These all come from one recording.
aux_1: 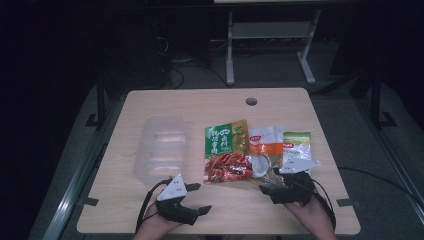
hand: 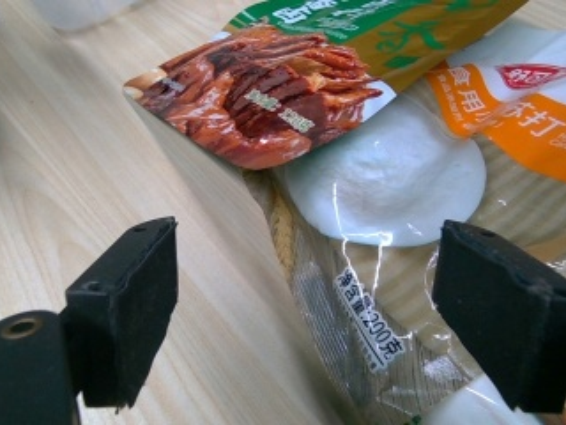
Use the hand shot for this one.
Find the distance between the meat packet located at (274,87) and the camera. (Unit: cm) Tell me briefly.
Depth: 18.6 cm.
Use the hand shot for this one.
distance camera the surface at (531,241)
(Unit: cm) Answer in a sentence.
That's 13.3 cm.
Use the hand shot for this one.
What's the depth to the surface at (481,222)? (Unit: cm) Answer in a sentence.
I'd say 14.4 cm.
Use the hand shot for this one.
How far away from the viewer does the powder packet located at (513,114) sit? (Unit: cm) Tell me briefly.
Approximately 17.2 cm.
